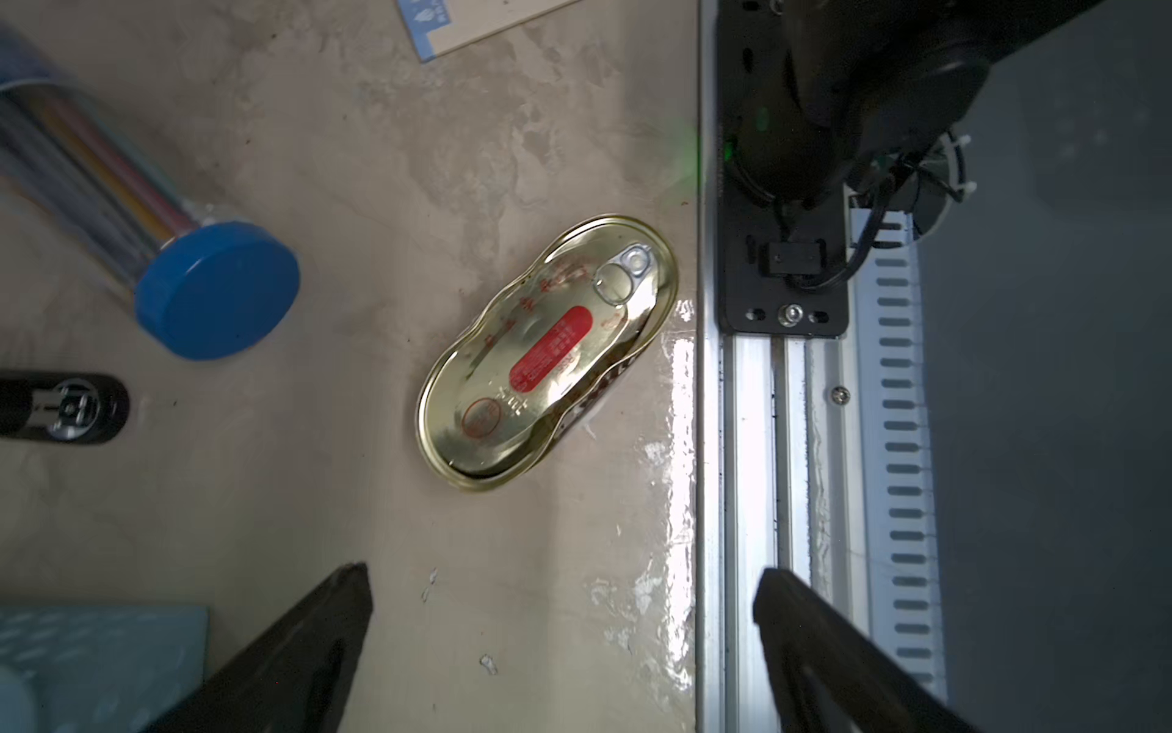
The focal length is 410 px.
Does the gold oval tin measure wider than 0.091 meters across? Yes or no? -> no
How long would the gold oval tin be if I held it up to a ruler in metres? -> 0.146 meters
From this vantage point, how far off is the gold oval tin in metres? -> 0.194 meters
